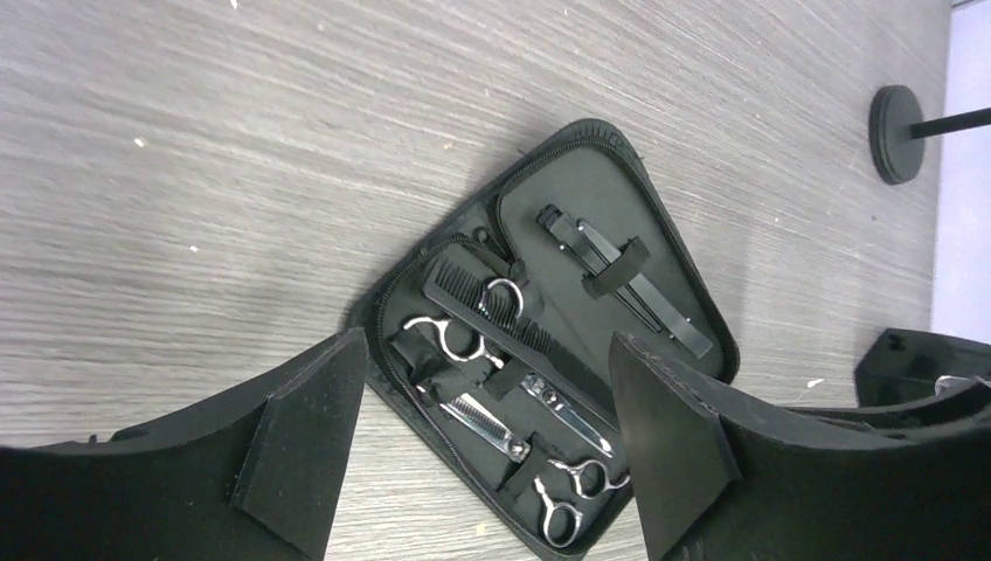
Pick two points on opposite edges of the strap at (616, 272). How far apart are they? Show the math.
Real size ≈ 4.2 cm
Opposite edges: (590, 294), (646, 248)
Size in the image = sqrt((646 - 590)^2 + (294 - 248)^2) = 72 px
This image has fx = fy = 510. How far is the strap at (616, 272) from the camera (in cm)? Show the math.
Distance = focal length * real size / size in the image = 510 * 4.2 / 72 = 29.8 cm
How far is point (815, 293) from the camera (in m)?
0.479
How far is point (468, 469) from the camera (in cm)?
26.6
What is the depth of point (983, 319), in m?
0.622
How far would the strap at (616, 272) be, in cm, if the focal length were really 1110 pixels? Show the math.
Distance = focal length * real size / size in the image = 1110 * 4.2 / 72 = 64.8 cm
